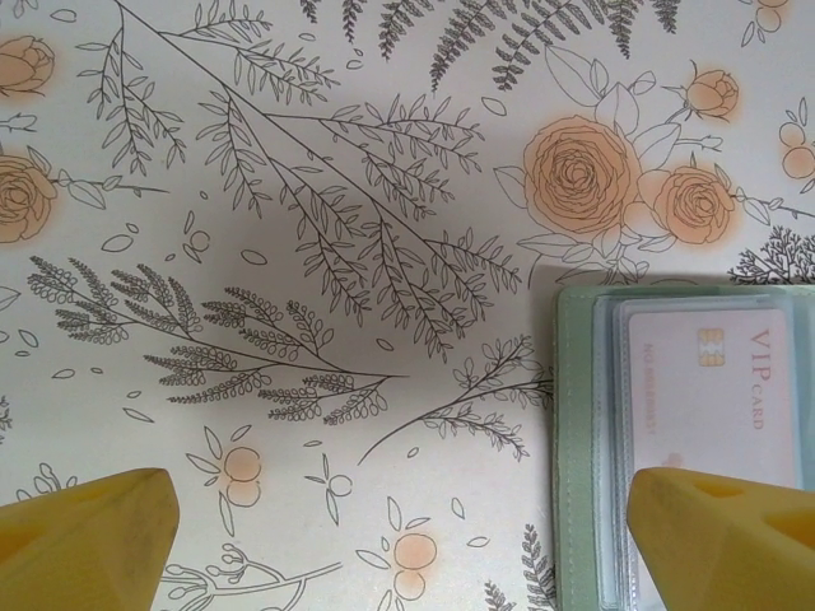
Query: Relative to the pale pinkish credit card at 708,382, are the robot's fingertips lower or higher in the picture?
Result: The robot's fingertips are lower in the picture.
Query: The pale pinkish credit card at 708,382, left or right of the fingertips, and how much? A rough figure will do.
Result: Something like 0.09 metres right.
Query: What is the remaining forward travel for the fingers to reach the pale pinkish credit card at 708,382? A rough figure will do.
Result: Roughly 0.06 metres ahead of the tips.
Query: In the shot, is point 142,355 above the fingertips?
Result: Yes.
